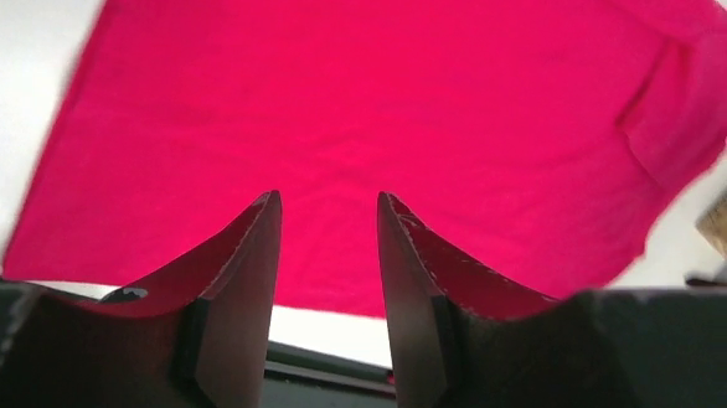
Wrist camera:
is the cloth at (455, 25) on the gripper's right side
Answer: yes
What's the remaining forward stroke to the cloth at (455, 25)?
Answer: 19.4 centimetres
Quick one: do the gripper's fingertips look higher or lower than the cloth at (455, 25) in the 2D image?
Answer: lower
